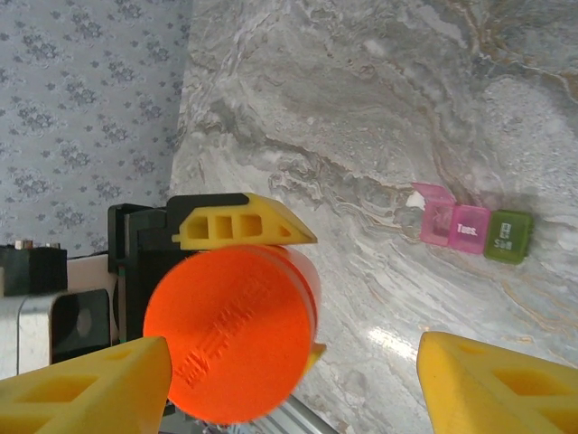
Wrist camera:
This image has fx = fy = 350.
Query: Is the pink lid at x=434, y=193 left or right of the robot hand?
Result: right
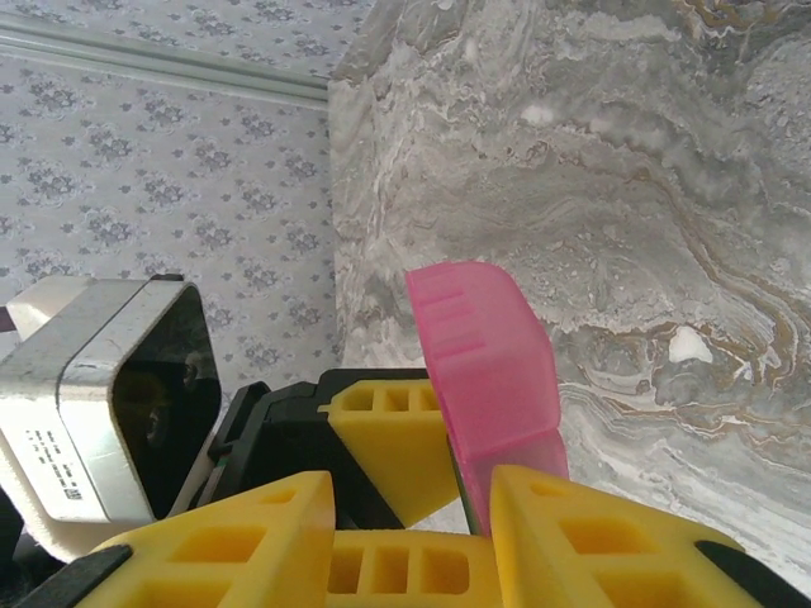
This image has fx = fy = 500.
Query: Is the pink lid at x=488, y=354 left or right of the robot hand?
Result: right
